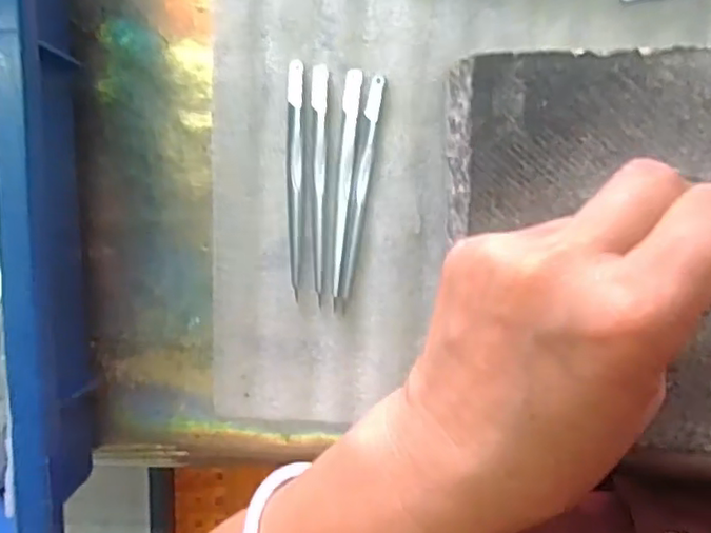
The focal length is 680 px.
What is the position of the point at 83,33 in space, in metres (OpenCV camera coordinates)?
(-0.128, -0.110, 0.319)

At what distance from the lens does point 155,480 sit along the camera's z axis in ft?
1.852

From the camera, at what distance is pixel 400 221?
0.312 metres

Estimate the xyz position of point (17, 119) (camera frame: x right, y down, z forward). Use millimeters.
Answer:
(-125, -54, 250)

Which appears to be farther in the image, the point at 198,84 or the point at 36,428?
the point at 198,84

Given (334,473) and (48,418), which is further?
(48,418)

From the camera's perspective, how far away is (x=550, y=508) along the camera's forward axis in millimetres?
187

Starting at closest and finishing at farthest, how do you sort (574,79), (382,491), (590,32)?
1. (382,491)
2. (574,79)
3. (590,32)

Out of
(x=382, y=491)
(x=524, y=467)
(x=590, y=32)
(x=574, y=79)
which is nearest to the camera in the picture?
(x=524, y=467)

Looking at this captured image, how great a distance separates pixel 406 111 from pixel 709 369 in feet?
0.540

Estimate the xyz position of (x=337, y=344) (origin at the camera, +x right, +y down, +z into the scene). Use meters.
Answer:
(-0.009, 0.037, 0.322)

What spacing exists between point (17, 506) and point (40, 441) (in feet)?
0.094

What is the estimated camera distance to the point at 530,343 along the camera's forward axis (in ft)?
0.560

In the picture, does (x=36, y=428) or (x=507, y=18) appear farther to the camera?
(x=507, y=18)

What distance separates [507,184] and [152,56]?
18.1cm

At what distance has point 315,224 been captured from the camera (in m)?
0.317

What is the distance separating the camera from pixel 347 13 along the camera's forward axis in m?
0.309

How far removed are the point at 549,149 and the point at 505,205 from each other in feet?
0.086

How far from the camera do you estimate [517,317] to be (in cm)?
17.2

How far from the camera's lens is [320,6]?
31.0cm

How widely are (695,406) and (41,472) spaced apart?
0.250 m

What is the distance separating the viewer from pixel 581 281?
0.539 feet

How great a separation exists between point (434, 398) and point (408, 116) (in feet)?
0.511
